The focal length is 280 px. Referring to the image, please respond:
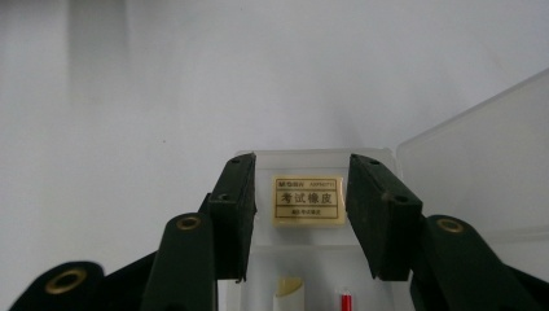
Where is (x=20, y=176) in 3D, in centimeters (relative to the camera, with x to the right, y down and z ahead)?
(-13.9, 1.2, 15.3)

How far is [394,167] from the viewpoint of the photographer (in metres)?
0.143

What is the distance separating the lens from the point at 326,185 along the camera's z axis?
0.113 meters

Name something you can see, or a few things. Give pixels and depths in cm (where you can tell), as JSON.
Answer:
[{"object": "eraser", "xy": [308, 201], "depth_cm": 11.9}, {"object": "clear case", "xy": [466, 161]}]

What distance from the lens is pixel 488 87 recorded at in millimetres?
158

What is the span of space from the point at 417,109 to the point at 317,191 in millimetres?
83

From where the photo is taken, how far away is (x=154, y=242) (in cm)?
13.6

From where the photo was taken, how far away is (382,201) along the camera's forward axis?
0.231ft

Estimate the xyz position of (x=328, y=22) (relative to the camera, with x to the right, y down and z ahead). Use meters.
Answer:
(0.035, -0.087, 0.184)

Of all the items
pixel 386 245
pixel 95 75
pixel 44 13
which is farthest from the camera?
pixel 44 13

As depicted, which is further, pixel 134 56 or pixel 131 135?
pixel 134 56

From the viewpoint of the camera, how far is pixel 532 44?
167 mm

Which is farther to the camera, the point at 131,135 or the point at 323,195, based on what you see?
the point at 131,135

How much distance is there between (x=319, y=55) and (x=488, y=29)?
0.107 m

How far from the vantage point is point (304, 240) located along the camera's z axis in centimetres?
13.2

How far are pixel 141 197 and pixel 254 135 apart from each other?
0.067m

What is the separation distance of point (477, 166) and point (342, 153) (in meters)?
0.064

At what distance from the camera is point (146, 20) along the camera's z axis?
7.63 inches
